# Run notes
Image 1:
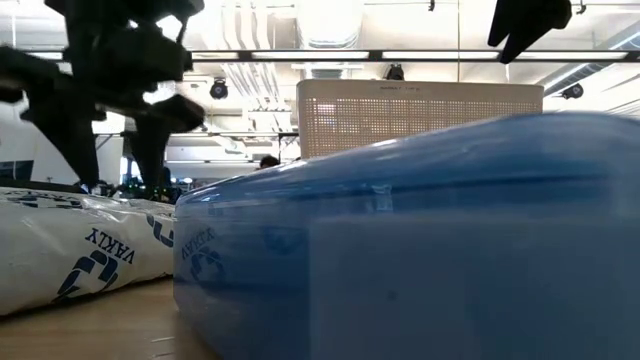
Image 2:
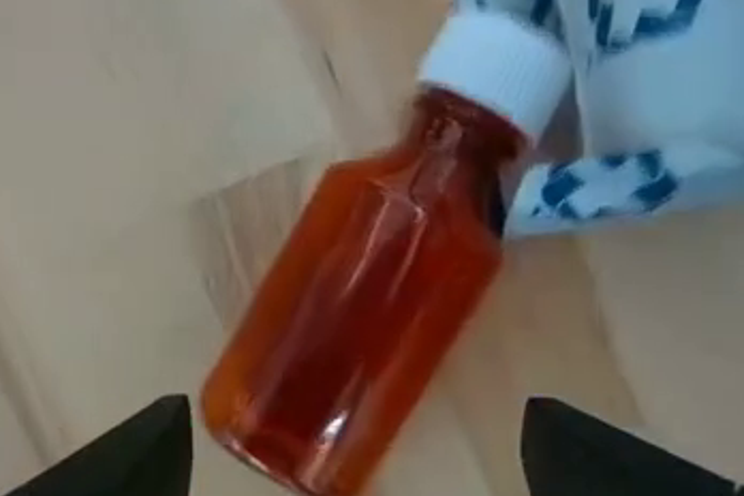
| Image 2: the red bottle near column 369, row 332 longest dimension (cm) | 10.3 |
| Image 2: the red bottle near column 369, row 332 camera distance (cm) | 13.9 |
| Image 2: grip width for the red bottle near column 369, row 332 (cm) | 4.1 |
